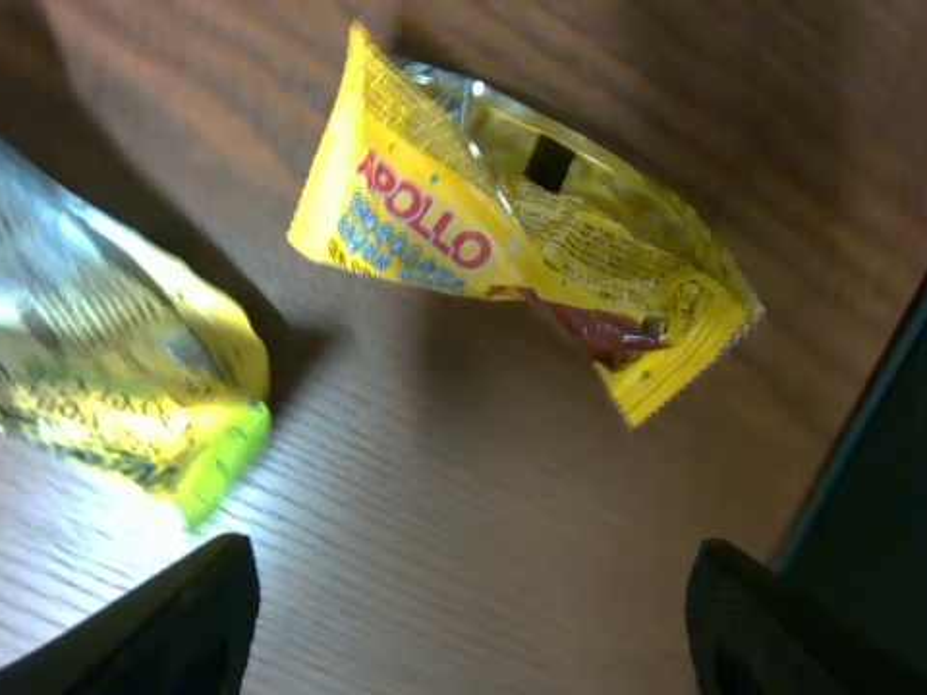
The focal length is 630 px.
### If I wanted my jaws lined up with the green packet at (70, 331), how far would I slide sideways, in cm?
Left by 8.7 centimetres

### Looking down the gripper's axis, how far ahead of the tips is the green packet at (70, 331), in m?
Around 0.054 metres

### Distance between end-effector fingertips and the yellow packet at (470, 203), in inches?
Around 2.7 inches

